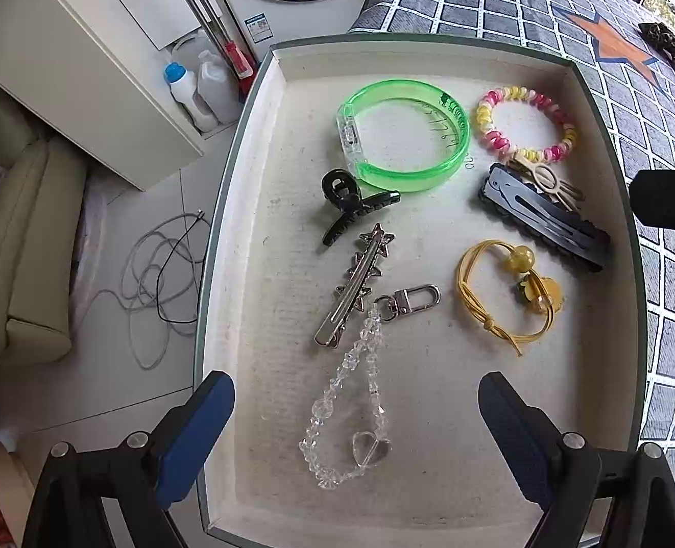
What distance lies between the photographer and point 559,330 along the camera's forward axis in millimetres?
131

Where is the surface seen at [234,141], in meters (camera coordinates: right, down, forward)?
(-0.056, -0.072, 0.154)

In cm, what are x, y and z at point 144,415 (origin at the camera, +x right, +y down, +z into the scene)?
(-59.8, 42.2, 76.0)

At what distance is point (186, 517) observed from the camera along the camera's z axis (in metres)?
0.662

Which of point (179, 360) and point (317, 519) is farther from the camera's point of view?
point (179, 360)

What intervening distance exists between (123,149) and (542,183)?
101.0cm

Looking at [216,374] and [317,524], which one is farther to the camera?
[317,524]

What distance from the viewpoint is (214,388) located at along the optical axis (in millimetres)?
97

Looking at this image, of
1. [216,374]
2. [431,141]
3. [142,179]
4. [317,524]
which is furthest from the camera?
[142,179]

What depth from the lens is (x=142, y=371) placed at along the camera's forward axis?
790 millimetres

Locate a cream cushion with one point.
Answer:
[21, 254]

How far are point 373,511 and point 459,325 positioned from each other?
0.348ft

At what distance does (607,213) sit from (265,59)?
0.748 feet

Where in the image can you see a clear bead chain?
(340,376)

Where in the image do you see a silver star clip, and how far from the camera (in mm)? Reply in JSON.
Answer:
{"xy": [353, 290], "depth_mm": 148}

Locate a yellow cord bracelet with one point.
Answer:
(475,305)

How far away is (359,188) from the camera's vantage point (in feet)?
0.536

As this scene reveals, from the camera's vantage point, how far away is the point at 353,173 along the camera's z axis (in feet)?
0.532

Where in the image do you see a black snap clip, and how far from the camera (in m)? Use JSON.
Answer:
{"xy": [547, 223], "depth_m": 0.140}

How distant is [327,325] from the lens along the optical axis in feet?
0.469

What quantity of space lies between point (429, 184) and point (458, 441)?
131mm

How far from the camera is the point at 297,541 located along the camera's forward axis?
0.375 ft

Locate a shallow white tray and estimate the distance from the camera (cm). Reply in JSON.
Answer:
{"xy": [230, 182], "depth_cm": 15.2}
